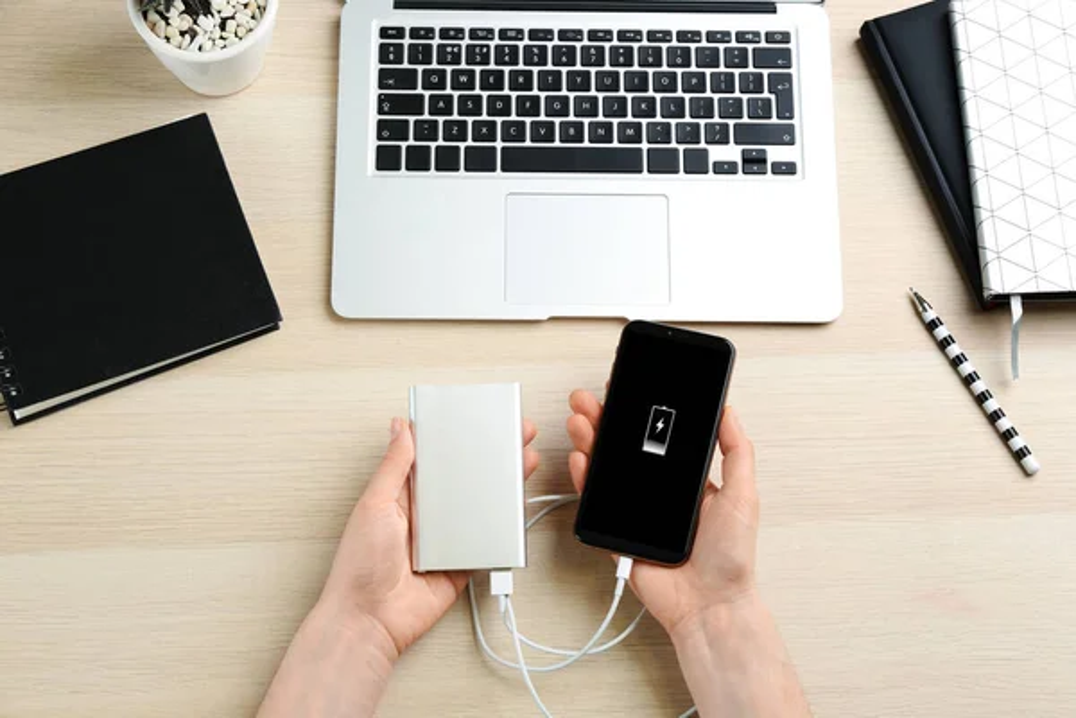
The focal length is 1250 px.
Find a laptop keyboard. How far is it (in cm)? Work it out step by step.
Location: (583, 101)
Edges: (379, 101), (795, 105)
Size in pixels = sqrt((795 - 379)^2 + (105 - 101)^2) = 416 px
Physical size ≈ 27.6 cm
Depth = focal length * physical size / size in pixels = 1250 * 27.6 / 416 = 82.9 cm
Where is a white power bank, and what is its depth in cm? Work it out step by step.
Location: (467, 478)
Edges: (467, 386), (468, 569)
Size in pixels = sqrt((468 - 467)^2 + (569 - 386)^2) = 183 px
Physical size ≈ 11.1 cm
Depth = focal length * physical size / size in pixels = 1250 * 11.1 / 183 = 75.8 cm
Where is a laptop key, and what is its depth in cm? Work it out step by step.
Location: (572, 160)
Edges: (501, 158), (641, 160)
Size in pixels = sqrt((641 - 501)^2 + (160 - 158)^2) = 140 px
Physical size ≈ 9.2 cm
Depth = focal length * physical size / size in pixels = 1250 * 9.2 / 140 = 82.1 cm
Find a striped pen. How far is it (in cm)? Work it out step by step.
Location: (976, 385)
Edges: (910, 289), (1035, 472)
Size in pixels = sqrt((1035 - 910)^2 + (472 - 289)^2) = 222 px
Physical size ≈ 14.3 cm
Depth = focal length * physical size / size in pixels = 1250 * 14.3 / 222 = 80.5 cm
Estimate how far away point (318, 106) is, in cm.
84.6
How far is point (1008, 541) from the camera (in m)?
0.794
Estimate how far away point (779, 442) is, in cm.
80.7
